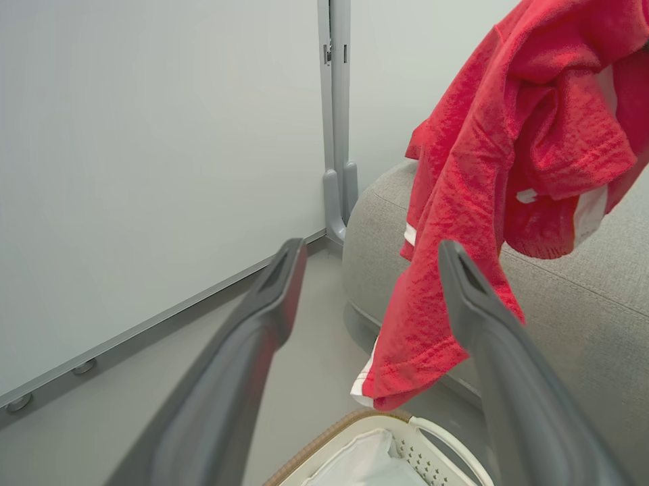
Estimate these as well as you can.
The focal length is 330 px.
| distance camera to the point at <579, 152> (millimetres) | 138 |
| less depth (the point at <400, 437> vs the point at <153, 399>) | point at <400, 437> |
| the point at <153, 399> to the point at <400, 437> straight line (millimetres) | 424 |
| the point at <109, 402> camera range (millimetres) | 588 |
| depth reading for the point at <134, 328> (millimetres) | 632 |
